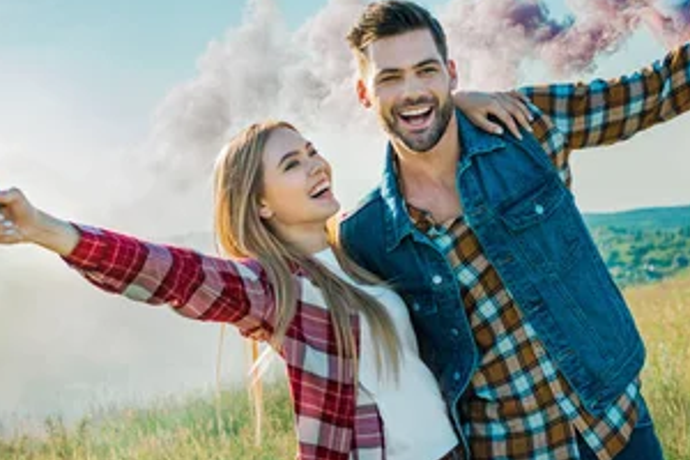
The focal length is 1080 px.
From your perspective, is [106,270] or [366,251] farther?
[366,251]

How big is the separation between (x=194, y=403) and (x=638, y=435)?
21.5 ft

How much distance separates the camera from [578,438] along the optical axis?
3.27 m

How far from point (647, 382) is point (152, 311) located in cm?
2649

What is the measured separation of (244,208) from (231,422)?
5.20 metres

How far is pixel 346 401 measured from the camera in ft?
9.84

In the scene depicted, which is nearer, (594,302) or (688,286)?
(594,302)

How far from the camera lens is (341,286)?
123 inches

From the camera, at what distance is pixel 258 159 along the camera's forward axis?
3218 millimetres

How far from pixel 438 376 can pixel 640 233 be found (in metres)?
35.5

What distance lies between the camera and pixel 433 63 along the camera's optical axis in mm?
3382

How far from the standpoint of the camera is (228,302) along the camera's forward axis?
2970 millimetres

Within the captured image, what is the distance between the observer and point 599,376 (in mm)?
3267

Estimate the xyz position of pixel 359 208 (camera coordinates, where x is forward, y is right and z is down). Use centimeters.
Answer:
(350, 5, -7)

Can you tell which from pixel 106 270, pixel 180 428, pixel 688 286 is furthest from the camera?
pixel 688 286

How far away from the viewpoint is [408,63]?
3.38 metres

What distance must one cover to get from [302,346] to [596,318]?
96 cm

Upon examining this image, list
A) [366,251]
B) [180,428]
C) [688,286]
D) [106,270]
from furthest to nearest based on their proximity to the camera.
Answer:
1. [688,286]
2. [180,428]
3. [366,251]
4. [106,270]

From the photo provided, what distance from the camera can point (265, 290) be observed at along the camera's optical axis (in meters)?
3.03

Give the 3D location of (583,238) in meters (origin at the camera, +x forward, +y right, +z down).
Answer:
(3.47, 0.76, 0.03)

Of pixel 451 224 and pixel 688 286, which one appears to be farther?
pixel 688 286

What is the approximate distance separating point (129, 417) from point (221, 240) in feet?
19.4

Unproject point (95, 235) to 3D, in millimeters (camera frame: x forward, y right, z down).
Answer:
(2905, -679, 16)
